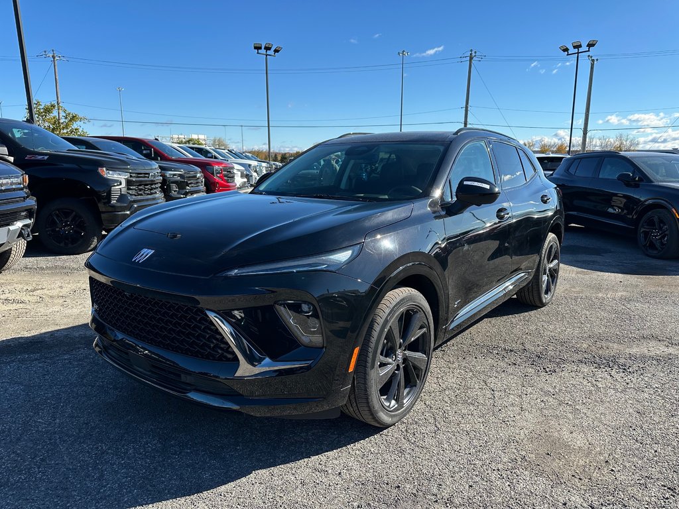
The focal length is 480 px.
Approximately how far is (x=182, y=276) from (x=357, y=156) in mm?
2004

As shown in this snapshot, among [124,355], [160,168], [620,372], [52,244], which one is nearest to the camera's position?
[124,355]

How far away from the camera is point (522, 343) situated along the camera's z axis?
414 centimetres

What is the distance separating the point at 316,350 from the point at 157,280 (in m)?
0.85

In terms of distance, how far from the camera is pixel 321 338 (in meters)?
2.27

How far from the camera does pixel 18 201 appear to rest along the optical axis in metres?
5.26

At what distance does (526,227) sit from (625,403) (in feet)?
5.48

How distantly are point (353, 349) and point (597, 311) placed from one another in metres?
3.78

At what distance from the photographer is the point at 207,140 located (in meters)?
75.3

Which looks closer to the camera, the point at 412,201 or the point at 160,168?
the point at 412,201

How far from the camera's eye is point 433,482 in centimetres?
234

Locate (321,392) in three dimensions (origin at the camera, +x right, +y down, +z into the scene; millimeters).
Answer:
(-85, 668, 2330)

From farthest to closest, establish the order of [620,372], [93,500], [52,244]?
[52,244], [620,372], [93,500]

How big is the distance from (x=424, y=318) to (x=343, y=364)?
760 millimetres

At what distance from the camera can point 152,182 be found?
7977mm

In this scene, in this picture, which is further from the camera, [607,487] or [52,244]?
[52,244]

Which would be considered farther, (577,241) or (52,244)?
(577,241)

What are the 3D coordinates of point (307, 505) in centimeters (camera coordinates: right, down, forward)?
(-15, 114, 218)

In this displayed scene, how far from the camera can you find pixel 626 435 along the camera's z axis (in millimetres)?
2758

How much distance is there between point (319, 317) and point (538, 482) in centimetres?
135

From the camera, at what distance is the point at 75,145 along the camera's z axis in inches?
390

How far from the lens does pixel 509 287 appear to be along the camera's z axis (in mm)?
4125

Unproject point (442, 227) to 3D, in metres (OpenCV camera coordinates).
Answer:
(0.66, -0.17, 3.06)
